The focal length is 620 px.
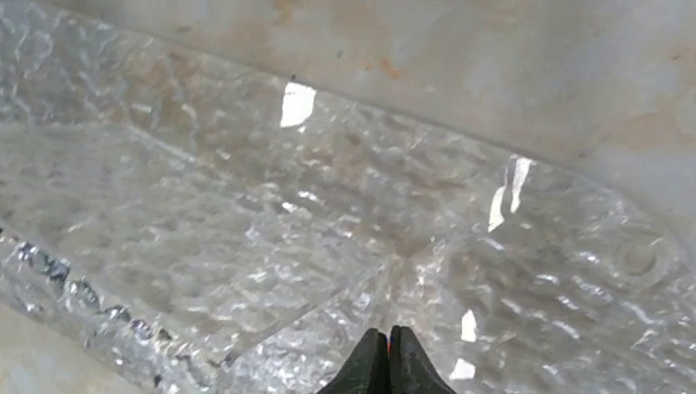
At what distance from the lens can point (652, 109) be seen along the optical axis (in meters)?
0.152

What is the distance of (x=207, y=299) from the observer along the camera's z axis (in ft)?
0.415

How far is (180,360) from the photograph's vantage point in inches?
4.42

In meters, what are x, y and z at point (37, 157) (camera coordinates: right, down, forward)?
(-0.078, -0.009, 0.164)

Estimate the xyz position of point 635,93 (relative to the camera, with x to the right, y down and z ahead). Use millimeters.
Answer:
(73, -26, 153)

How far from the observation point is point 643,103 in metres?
0.152

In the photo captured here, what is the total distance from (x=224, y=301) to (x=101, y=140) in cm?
8.9

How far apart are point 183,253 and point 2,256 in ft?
0.113

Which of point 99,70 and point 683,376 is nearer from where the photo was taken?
point 683,376

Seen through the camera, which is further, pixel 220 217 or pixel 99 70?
pixel 99 70

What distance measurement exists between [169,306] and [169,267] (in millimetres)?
14

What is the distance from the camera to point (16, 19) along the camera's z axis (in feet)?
0.770

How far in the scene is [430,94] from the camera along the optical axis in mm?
176

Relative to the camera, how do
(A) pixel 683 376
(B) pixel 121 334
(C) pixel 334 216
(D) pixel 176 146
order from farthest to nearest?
(D) pixel 176 146, (C) pixel 334 216, (A) pixel 683 376, (B) pixel 121 334

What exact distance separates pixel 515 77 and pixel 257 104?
8.0 cm

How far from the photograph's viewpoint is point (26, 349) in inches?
10.27

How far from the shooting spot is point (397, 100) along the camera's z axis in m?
0.180

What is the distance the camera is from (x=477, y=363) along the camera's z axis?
0.584 ft

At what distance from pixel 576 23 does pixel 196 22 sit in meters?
0.117

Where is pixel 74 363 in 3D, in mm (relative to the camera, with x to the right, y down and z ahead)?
(-108, 67, 251)

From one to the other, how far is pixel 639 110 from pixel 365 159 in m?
0.077

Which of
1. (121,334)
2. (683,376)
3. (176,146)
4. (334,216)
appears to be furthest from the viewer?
(176,146)

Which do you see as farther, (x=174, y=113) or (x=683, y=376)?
(x=174, y=113)
